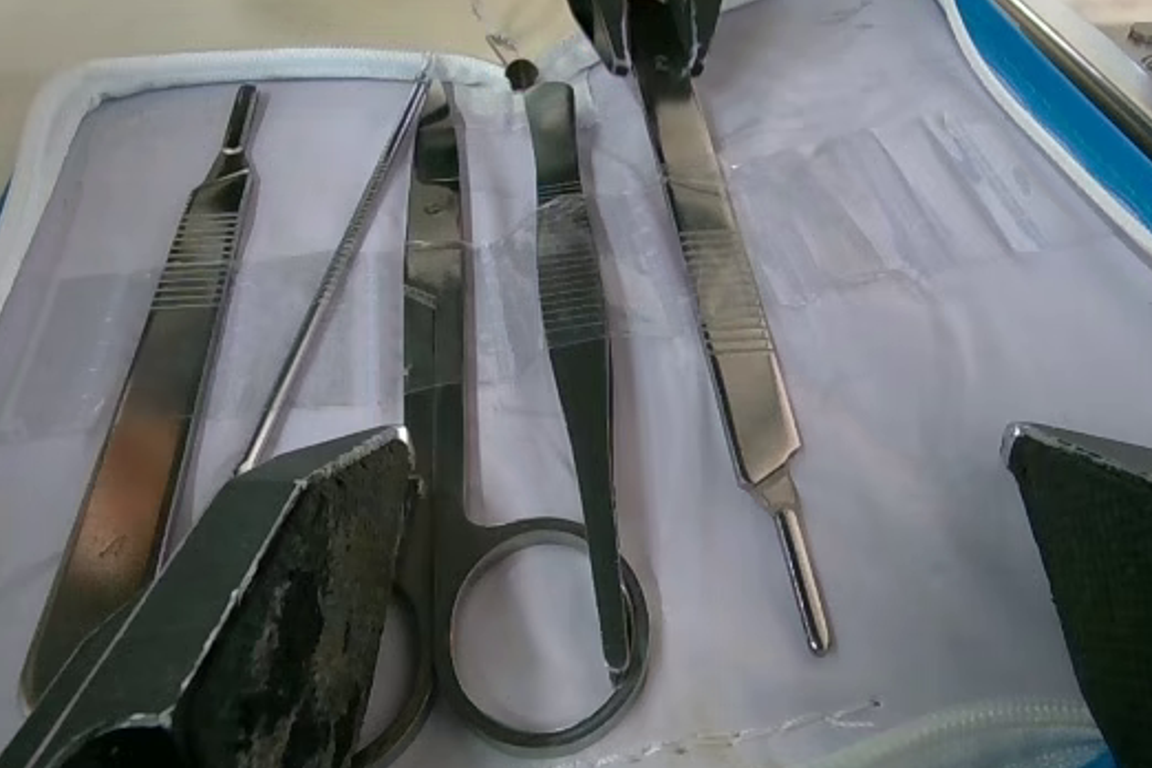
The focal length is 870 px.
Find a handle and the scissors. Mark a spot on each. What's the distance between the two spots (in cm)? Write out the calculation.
Handle: pixel (791, 530), depth ≈ 10.0 cm
Scissors: pixel (446, 552), depth ≈ 9.9 cm
Gap across the image ≈ 4.0 cm
Depth gap = 10.0 - 9.9 = 0.1 cm
Straight-line distance = √(gap across the image² + depth gap²) = √(4.0² + 0.1²) = 4.0 cm
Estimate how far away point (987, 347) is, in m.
0.11
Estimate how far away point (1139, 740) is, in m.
0.08
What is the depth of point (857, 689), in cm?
8.9
